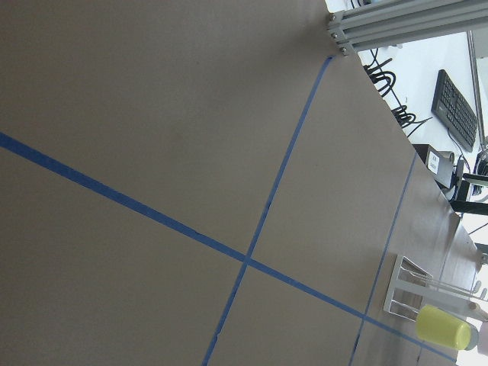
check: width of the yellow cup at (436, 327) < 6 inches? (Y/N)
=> Y
